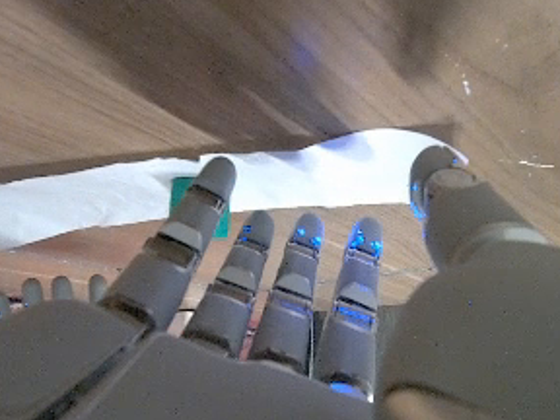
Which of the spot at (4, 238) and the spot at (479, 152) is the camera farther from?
the spot at (4, 238)
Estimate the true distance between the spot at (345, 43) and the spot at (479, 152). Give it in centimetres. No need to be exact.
They're about 10 centimeters apart.
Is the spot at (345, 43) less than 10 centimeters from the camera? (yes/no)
no
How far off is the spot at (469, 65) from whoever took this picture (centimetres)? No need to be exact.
15 centimeters from the camera.
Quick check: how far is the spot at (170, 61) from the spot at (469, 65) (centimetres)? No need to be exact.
About 10 centimeters, straight-line.
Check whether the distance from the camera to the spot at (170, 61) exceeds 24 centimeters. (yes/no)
no
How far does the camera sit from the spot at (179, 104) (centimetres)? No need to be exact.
About 18 centimeters.
